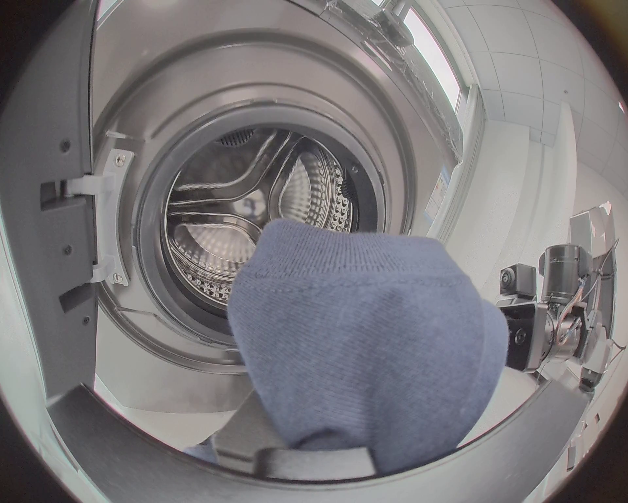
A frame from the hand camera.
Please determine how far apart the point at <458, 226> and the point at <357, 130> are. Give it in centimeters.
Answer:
The distance is about 226.9 cm.
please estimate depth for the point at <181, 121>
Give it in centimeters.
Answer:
Maybe 9.3 cm.
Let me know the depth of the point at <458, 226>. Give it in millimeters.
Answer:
The depth is 1664 mm.
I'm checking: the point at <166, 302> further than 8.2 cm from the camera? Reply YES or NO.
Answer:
YES
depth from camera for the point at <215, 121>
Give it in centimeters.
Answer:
Close to 10.5 cm.
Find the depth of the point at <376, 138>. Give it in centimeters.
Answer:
Approximately 18.5 cm.
